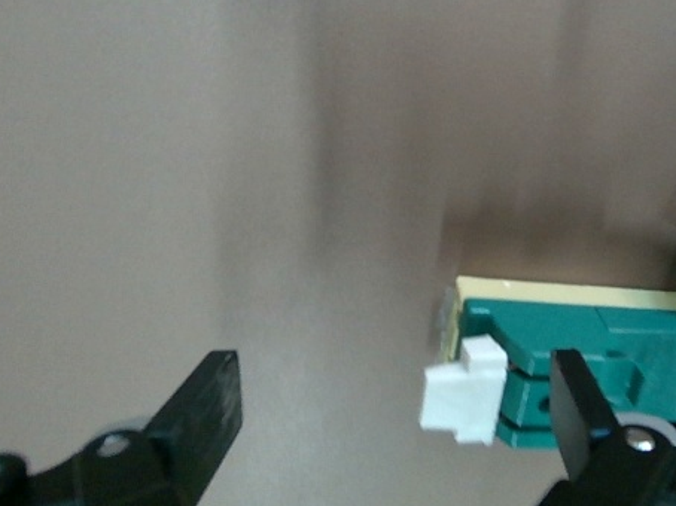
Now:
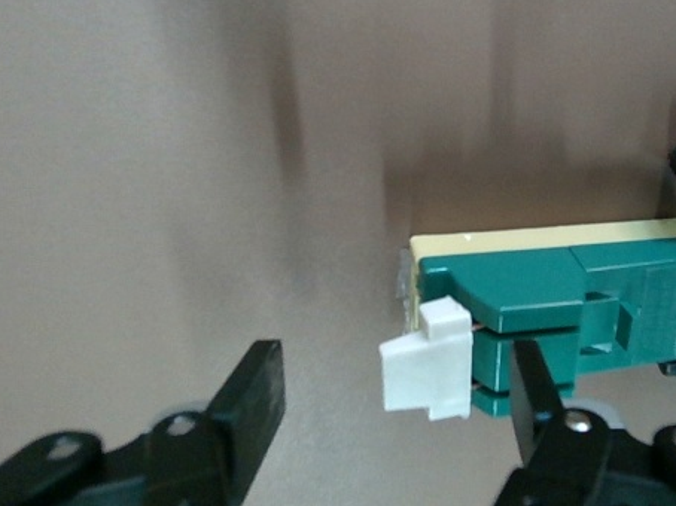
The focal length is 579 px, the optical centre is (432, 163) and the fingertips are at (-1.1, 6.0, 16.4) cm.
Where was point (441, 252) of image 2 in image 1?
[484, 295]
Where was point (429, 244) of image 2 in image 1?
[474, 286]
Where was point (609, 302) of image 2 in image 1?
[625, 362]
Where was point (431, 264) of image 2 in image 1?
[474, 304]
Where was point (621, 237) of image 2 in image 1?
[642, 305]
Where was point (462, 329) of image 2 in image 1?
[498, 367]
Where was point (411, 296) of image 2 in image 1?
[450, 330]
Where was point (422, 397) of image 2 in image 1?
[454, 420]
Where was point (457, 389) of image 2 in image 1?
[485, 418]
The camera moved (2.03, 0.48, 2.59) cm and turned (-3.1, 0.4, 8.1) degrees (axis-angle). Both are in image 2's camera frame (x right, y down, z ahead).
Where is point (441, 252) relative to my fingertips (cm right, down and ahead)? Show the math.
Match in image 1: (484, 295)
Lens distortion: small
Without the rotation = (484, 295) rotated by (3.1, -0.4, -8.1) degrees = (495, 254)
Shift in x = 495 - 441 = 54 px
Pixels from centre = 495 - 432 = 63 px
Depth = (focal length · move right - pixels from centre · move ahead) / shift = (579 · 2.03 - 63 · 2.59) / 54 = (1175.37 - 163.17) / 54 = 1012.2 / 54 = 18.7 cm
Right of the camera = (x - centre x) · depth / focal length = (441 - 432) · 18.7 / 579 = 0.3 cm
Down from the camera = (y - centre y) · depth / focal length = (252 - 163) · 18.7 / 579 = 2.9 cm
Offset = (right, down, depth) - fingertips = (0.3, 2.9, 18.7) - (-1.1, 6.0, 16.4) = (1.4, -3.1, 2.3) cm
Between the fingers? no
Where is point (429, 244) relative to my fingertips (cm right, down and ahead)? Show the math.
Match in image 1: (474, 286)
Lens distortion: small
Without the rotation = (474, 286) rotated by (3.1, -0.4, -8.1) degrees = (484, 247)
Shift in x = 484 - 429 = 55 px
Pixels from centre = 484 - 432 = 52 px
Depth = (focal length · move right - pixels from centre · move ahead) / shift = (579 · 2.03 - 52 · 2.59) / 55 = (1175.37 - 134.68) / 55 = 1040.69 / 55 = 18.9 cm
Right of the camera = (x - centre x) · depth / focal length = (429 - 432) · 18.9 / 579 = -0.1 cm
Down from the camera = (y - centre y) · depth / focal length = (244 - 163) · 18.9 / 579 = 2.6 cm
Offset = (right, down, depth) - fingertips = (-0.1, 2.6, 18.9) - (-1.1, 6.0, 16.4) = (1.0, -3.4, 2.5) cm
Between the fingers? no
